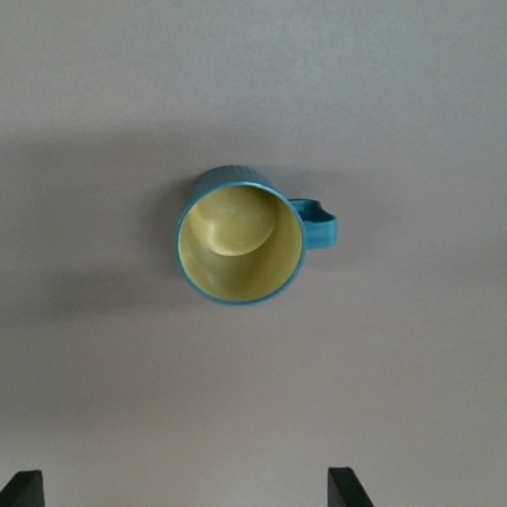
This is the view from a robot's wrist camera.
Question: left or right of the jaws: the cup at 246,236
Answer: Pretty sure it's right.

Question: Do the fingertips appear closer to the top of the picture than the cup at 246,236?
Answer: No.

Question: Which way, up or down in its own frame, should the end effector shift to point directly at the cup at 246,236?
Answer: Go up.

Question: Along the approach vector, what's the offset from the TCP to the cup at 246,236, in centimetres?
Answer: That'd be 24.3 centimetres.

